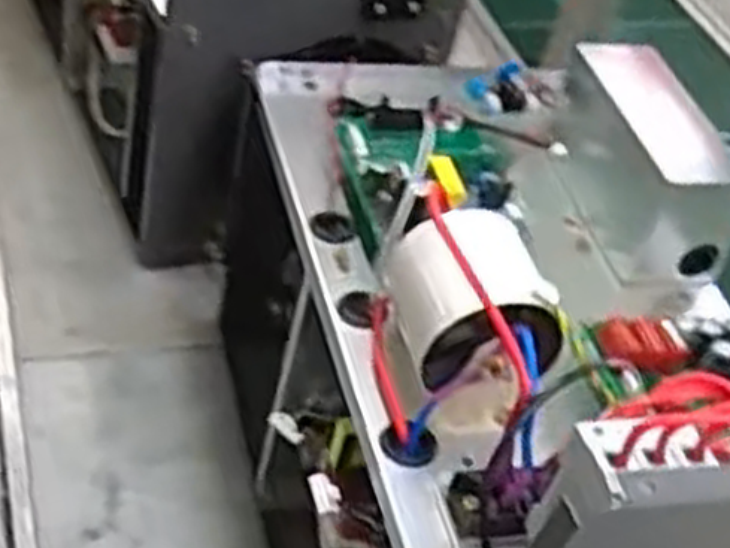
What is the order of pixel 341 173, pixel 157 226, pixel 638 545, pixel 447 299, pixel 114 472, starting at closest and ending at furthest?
pixel 638 545
pixel 447 299
pixel 341 173
pixel 114 472
pixel 157 226

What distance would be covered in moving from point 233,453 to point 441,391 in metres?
0.32

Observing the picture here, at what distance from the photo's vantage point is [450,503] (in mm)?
573

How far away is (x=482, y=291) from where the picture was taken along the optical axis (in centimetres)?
58.5

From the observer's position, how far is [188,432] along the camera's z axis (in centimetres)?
89.0

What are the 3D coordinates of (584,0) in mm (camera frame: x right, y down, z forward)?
(228, -286, 1257)

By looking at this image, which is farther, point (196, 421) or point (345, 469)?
point (196, 421)

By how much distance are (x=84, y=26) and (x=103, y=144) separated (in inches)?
5.08

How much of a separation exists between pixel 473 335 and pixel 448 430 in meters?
0.05

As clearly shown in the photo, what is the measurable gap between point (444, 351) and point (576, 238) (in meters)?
0.19

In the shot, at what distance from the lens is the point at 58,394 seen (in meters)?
0.90

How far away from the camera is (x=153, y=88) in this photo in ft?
3.03

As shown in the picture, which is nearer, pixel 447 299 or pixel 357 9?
pixel 447 299

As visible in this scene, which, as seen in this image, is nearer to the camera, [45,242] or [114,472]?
[114,472]

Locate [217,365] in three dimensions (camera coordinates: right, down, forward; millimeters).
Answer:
(-123, 76, 959)

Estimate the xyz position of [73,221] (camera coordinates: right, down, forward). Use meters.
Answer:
(-0.266, -0.048, 1.050)

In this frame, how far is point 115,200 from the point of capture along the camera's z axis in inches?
42.42

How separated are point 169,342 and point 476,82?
13.26 inches

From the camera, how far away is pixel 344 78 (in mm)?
842

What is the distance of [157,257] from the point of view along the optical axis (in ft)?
3.36

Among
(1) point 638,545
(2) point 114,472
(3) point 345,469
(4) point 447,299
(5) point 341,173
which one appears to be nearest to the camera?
(1) point 638,545

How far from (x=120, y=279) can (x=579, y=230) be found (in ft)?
1.40

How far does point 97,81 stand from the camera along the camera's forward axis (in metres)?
1.21
